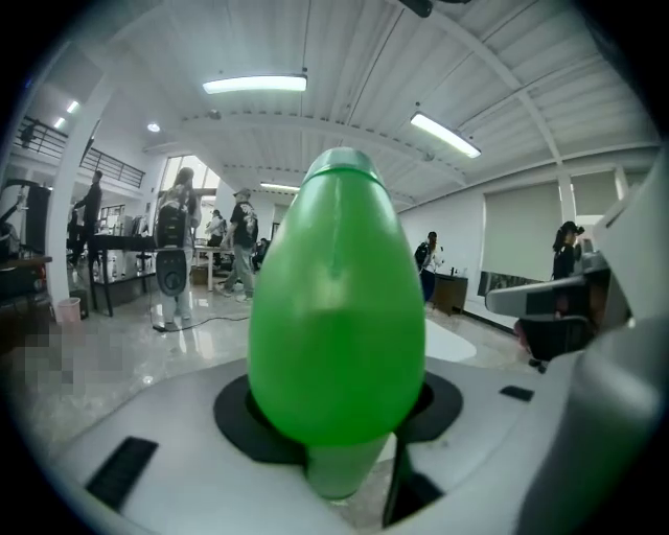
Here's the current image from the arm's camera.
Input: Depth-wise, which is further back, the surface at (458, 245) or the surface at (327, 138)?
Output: the surface at (458, 245)
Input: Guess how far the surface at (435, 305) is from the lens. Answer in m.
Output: 3.09 m
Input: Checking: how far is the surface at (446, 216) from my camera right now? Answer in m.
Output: 3.31 m
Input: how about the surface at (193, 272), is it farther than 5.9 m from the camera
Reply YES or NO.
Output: NO
